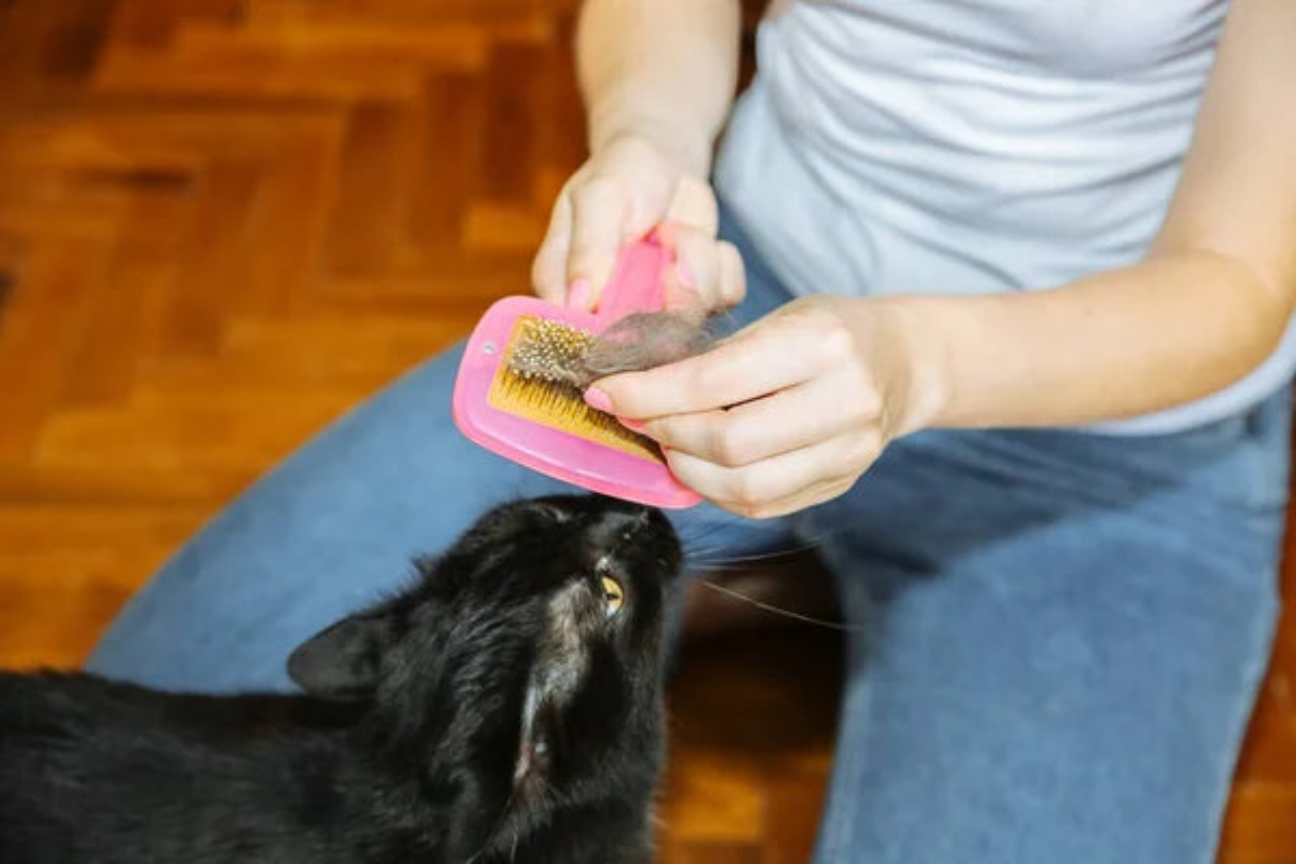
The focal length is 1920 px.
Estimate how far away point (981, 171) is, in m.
0.823
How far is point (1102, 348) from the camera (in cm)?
73.4
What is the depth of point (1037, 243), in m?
0.845
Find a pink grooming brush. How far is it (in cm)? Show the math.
Pixel: (558, 407)
Endpoints: (547, 301), (588, 489)
Span in pixels = sqrt((588 - 547)**2 + (489 - 301)**2) = 192 px
Actual span ~ 7.0 cm
Distance from the camera = focal length * actual span / span in pixels = 1920 * 7.0 / 192 = 70.0 cm
